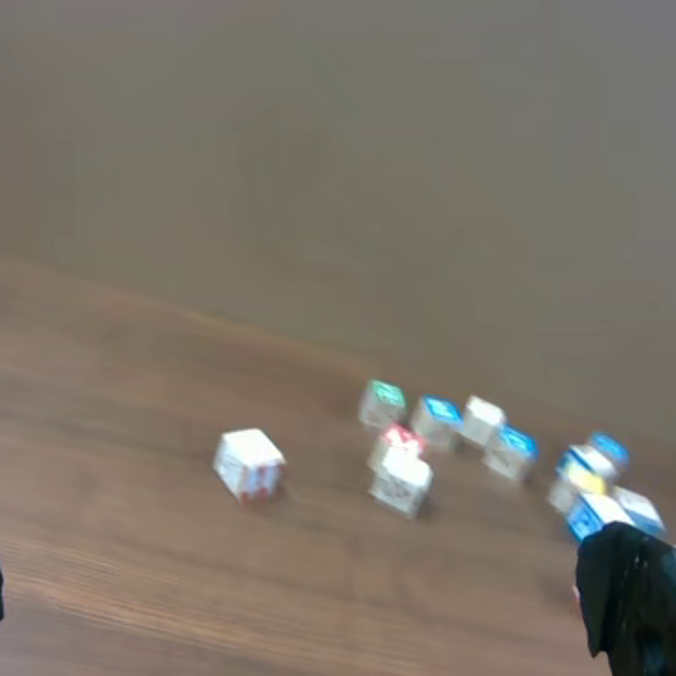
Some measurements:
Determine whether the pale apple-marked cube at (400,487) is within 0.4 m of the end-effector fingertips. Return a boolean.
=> true
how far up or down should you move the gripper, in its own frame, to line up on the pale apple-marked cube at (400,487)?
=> 0.209 m down
